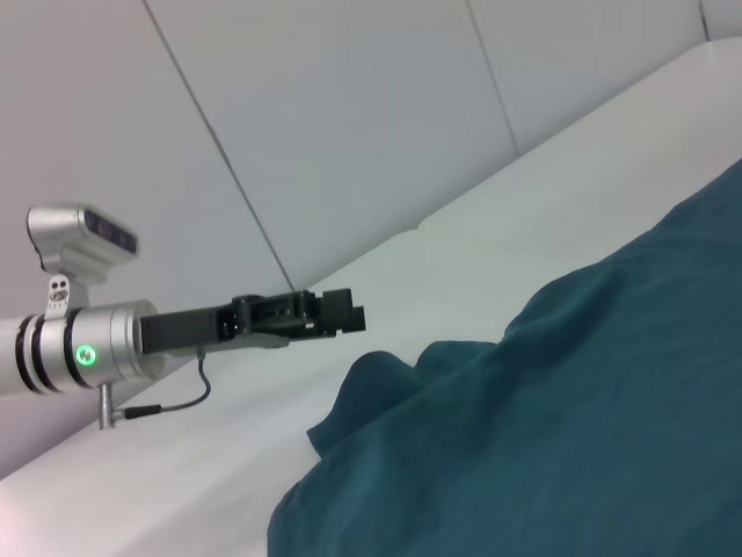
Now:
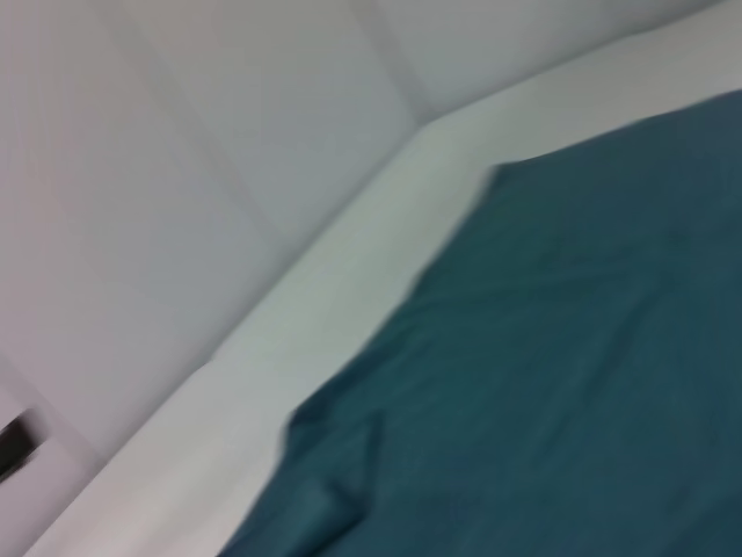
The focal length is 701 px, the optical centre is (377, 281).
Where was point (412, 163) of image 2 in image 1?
[679, 82]
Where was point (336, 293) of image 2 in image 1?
[561, 200]
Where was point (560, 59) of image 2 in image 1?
out of view
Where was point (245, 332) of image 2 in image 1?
[450, 213]
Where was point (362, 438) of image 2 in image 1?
[573, 358]
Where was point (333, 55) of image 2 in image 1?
out of view
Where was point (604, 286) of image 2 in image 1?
out of view
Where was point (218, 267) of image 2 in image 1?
[441, 140]
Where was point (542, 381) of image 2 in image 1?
out of view
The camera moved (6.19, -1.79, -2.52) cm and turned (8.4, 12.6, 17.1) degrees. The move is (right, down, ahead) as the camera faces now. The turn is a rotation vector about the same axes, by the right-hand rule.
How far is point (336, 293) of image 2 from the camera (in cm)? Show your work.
Match in image 1: (561, 200)
Lens distortion: small
Corrected for the turn = (561, 200) rotated by (-8.4, -12.6, -17.1) degrees = (388, 277)
Disparity in x = 388 − 336 = 52 px
Pixels from centre = 388 − 377 = 11 px
Depth = (focal length × move right − pixels from centre × move ahead) ÷ disparity = (701 × 6.19 − 11 × (-2.52)) ÷ 52 = (4339.19 − (-27.72)) ÷ 52 = 4366.91 ÷ 52 = 84.0 cm
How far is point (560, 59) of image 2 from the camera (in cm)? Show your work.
Match in image 1: out of view, so can't triangulate
Depth by eye ≈ 103.2 cm
